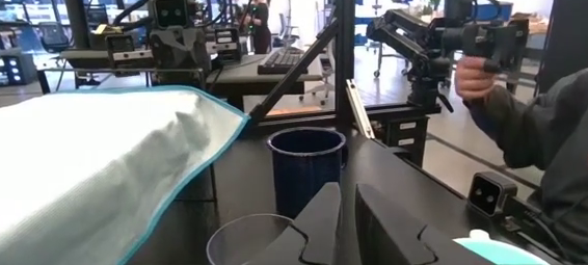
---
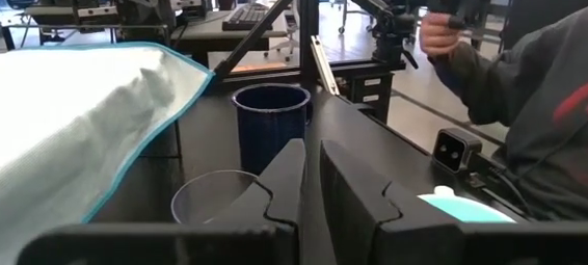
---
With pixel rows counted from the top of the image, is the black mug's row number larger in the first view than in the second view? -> yes
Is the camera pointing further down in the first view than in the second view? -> no
